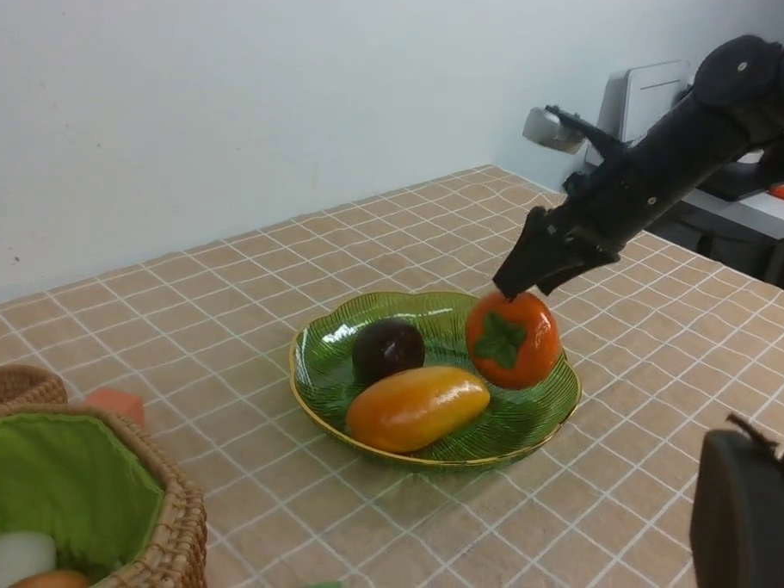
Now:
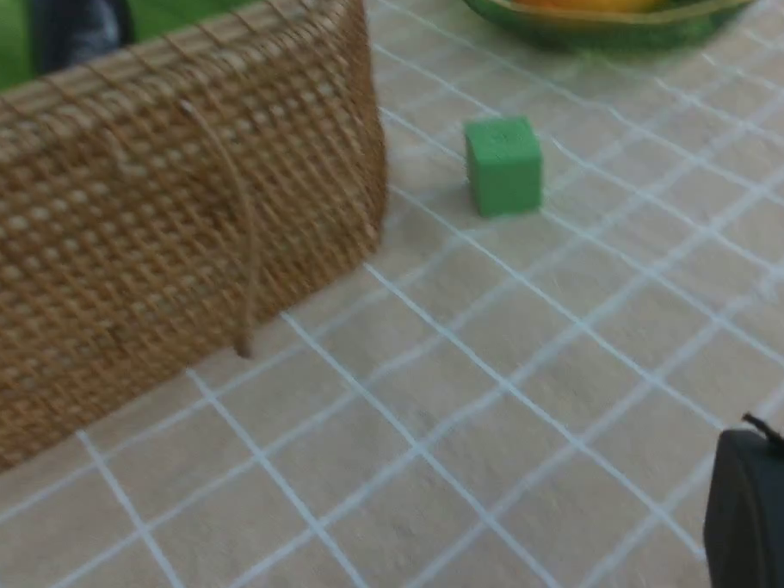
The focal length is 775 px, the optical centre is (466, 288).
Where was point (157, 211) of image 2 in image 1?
out of view
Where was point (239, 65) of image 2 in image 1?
out of view
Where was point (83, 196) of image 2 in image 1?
out of view
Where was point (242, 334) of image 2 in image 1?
out of view
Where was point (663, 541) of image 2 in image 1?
out of view
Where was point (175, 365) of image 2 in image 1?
out of view
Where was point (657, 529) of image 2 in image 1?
out of view
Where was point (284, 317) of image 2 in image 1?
out of view
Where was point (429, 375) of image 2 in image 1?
out of view
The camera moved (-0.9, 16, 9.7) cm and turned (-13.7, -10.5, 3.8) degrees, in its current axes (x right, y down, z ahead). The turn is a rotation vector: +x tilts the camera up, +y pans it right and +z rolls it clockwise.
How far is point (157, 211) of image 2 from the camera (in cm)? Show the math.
Same point in image 1: out of view, so can't triangulate
Depth ≈ 29.2 cm
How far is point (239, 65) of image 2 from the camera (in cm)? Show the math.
Same point in image 1: out of view, so can't triangulate
Depth ≈ 28.9 cm
